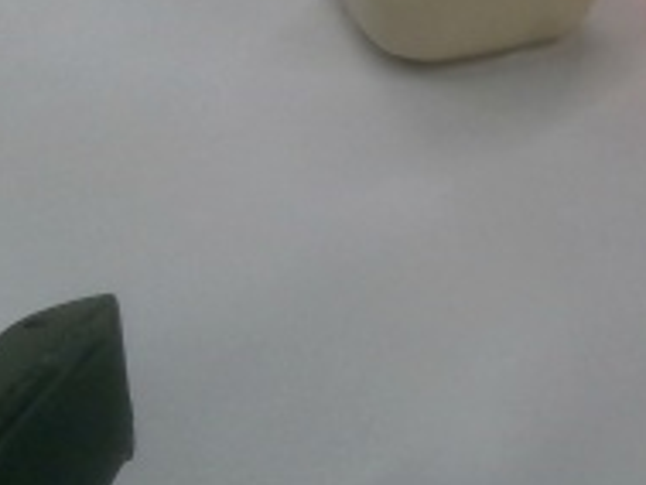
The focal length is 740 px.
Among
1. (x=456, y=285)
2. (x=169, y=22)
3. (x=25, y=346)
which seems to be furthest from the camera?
(x=169, y=22)

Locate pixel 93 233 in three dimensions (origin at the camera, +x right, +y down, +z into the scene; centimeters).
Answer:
(-5.9, -0.2, 19.9)

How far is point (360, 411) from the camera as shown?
156 mm

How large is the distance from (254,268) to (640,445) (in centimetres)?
9.8

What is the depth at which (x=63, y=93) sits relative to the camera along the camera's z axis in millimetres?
245

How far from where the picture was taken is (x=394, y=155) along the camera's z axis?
0.216 metres

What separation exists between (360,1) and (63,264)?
0.122 metres

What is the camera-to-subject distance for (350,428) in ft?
0.505

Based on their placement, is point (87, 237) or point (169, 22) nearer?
point (87, 237)

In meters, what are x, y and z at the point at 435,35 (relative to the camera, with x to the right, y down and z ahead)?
(0.035, -0.064, 0.231)

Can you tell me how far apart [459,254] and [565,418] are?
5.2 cm

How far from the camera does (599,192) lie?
20.0 cm

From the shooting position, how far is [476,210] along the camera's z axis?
0.198 meters

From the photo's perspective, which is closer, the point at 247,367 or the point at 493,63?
the point at 247,367

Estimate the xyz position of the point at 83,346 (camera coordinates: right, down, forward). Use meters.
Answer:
(-0.027, 0.012, 0.085)

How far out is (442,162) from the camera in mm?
212

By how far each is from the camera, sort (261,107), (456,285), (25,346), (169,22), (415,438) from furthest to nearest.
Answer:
(169,22) > (261,107) > (456,285) > (415,438) > (25,346)

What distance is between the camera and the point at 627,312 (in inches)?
6.71

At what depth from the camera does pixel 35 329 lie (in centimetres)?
8.8

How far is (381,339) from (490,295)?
0.097 feet

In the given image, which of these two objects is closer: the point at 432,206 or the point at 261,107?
the point at 432,206

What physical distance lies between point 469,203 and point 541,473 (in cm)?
8.0

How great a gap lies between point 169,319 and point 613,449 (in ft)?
0.340
